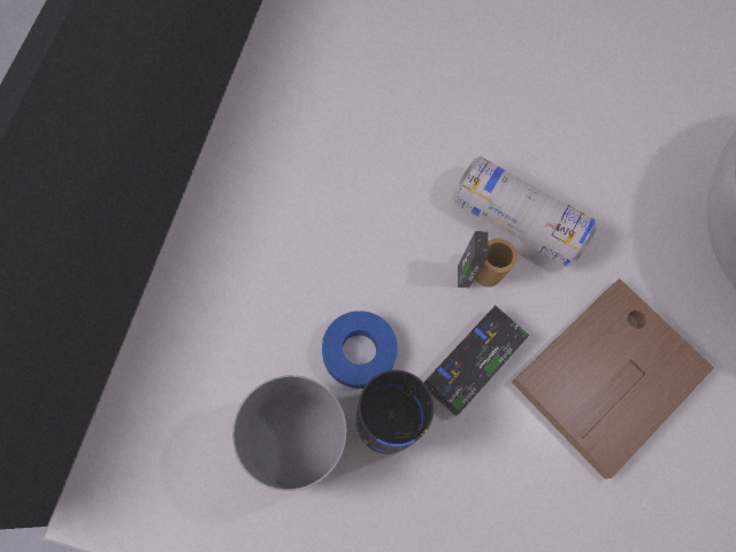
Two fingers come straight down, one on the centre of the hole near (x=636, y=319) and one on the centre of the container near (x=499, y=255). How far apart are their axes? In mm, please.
approx. 145 mm
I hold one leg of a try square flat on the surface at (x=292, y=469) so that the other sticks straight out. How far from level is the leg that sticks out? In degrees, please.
approx. 90 deg
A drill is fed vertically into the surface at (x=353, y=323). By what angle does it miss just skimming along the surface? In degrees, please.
approx. 89 deg
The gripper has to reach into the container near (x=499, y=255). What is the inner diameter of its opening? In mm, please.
approx. 25 mm
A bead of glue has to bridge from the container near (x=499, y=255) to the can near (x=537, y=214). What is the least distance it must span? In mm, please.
approx. 22 mm
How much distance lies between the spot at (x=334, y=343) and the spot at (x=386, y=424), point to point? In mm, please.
approx. 87 mm
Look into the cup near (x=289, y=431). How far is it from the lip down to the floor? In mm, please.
approx. 74 mm
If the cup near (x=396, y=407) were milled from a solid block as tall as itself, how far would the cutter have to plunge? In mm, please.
approx. 80 mm
